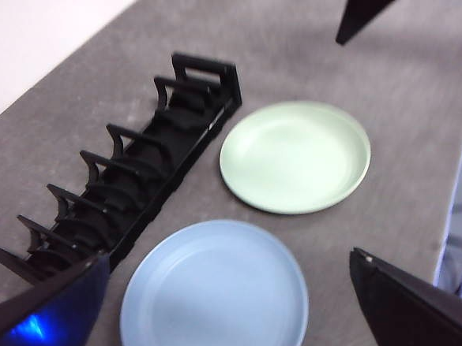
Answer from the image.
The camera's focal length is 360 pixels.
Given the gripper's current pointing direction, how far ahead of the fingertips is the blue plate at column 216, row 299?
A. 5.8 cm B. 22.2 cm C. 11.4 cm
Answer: B
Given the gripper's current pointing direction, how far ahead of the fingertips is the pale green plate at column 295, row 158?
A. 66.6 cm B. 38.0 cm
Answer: B
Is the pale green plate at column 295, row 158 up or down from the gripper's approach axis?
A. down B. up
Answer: A
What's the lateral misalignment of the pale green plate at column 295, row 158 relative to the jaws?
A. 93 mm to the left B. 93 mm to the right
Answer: B
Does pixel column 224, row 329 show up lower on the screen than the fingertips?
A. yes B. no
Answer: A
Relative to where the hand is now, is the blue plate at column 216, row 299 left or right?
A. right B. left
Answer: B
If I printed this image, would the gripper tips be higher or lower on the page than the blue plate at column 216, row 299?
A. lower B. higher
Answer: B
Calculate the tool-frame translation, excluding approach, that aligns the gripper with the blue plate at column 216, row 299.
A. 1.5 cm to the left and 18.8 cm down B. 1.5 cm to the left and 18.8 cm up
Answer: A
